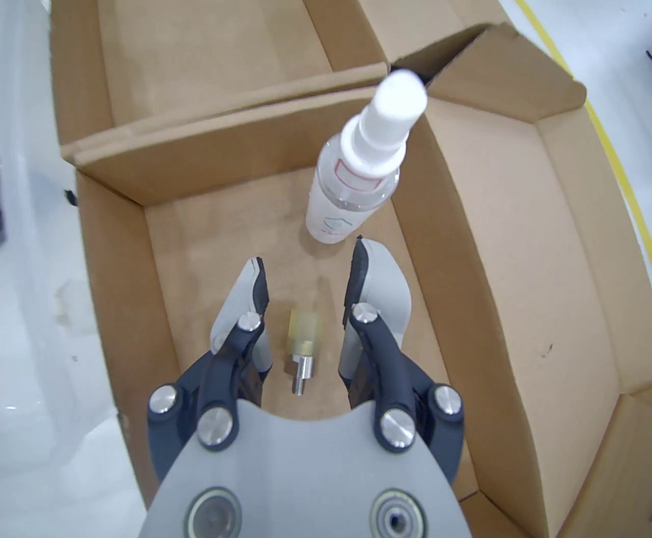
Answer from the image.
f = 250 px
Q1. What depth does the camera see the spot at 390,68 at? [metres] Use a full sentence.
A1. The camera sees the spot at 390,68 at a depth of 0.16 m.

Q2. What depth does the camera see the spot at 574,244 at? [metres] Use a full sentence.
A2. The camera sees the spot at 574,244 at a depth of 0.23 m.

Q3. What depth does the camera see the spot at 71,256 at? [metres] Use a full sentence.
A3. The camera sees the spot at 71,256 at a depth of 0.19 m.

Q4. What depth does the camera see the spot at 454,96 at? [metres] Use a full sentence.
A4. The camera sees the spot at 454,96 at a depth of 0.17 m.

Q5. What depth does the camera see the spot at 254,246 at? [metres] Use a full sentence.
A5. The camera sees the spot at 254,246 at a depth of 0.20 m.

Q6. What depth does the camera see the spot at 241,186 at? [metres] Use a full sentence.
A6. The camera sees the spot at 241,186 at a depth of 0.21 m.

